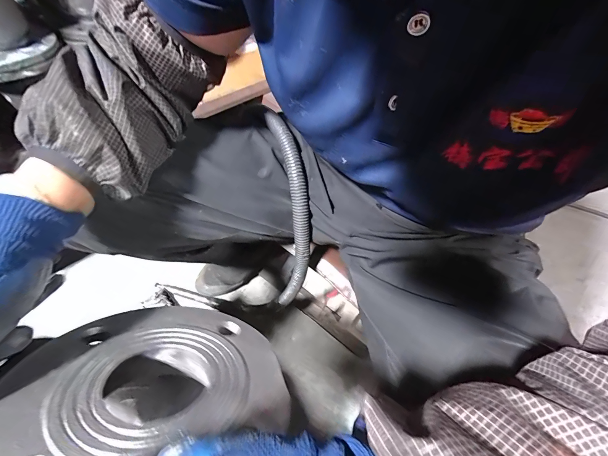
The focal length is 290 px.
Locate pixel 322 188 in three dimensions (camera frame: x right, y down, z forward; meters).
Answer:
(0.022, -0.049, 0.355)

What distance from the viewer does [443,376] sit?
9.44 inches

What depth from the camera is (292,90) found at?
22.8 cm

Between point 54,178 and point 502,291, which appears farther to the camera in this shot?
point 502,291

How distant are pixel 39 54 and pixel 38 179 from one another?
0.564 m

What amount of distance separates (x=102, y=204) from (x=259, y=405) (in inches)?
8.74

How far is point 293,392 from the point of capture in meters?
0.558

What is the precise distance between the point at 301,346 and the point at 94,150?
0.512 m

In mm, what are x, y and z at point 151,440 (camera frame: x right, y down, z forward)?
(-84, 117, 159)

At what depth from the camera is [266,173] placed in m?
0.362

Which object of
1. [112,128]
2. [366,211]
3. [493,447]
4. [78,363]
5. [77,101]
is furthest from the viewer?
[366,211]

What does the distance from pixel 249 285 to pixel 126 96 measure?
49.7cm

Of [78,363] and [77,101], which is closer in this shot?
[78,363]

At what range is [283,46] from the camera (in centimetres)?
20.7

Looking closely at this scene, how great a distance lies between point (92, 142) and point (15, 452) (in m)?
0.196

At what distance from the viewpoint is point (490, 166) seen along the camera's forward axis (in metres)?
0.173

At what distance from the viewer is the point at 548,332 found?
0.237m

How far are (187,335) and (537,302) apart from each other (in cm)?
30.8

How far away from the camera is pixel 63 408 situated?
0.166 m

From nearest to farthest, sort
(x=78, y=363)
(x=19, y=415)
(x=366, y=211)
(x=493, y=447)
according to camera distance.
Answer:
(x=493, y=447) → (x=19, y=415) → (x=78, y=363) → (x=366, y=211)

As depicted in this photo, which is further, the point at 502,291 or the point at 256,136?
the point at 256,136

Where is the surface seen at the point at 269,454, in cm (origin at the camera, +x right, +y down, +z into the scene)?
(-1.5, 9.8, 12.5)

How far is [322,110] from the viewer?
9.14 inches
